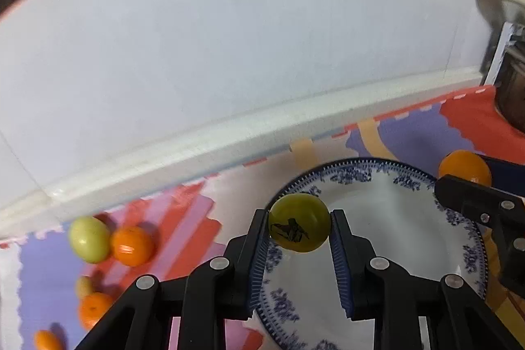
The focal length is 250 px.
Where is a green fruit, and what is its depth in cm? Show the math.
Pixel: (299, 223)
Edge pixels: (268, 223), (330, 223)
Apparent size = 330 - 268 = 62 px
True size: about 2.7 cm
Distance from the camera = focal length * true size / apparent size = 250 * 2.7 / 62 = 10.9 cm
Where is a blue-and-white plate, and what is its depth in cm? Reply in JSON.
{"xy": [460, 243], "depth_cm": 19.1}
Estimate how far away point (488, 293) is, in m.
0.157
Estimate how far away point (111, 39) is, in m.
0.139
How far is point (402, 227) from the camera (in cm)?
21.5
